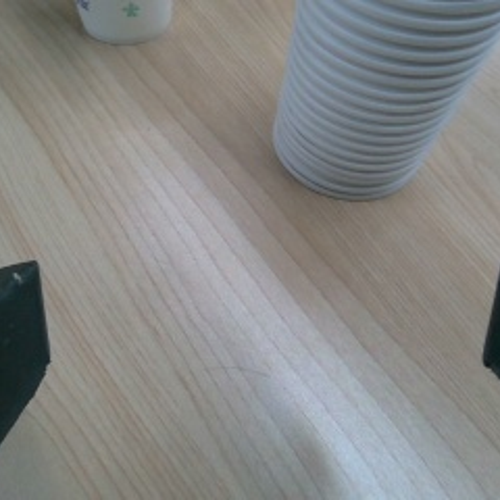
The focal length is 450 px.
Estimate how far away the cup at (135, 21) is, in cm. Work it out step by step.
Real size ≈ 4.9 cm
Edges: (82, 21), (169, 21)
Apparent size = 169 − 82 = 87 px
Depth = focal length × real size ÷ apparent size = 450 × 4.9 ÷ 87 = 25.3 cm
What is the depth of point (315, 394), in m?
0.16
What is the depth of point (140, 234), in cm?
19.4
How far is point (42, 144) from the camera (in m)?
0.22
